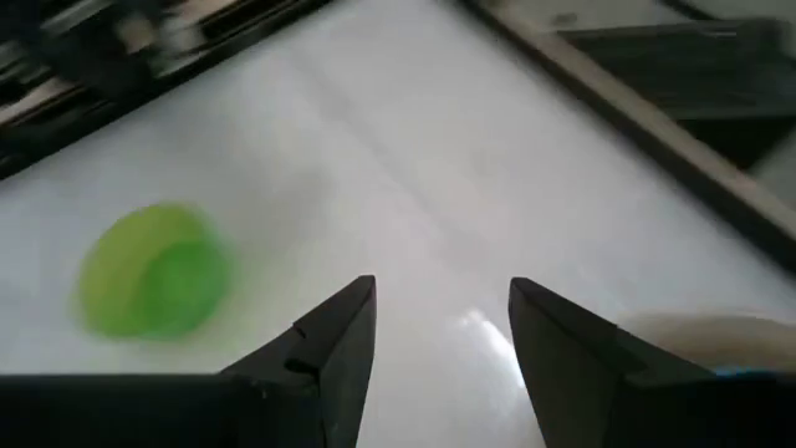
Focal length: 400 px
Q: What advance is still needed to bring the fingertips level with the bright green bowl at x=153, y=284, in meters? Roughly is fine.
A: 0.23
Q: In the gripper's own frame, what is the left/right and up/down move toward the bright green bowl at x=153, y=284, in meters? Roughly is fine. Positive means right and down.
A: -0.23, 0.12
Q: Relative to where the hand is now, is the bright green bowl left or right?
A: left
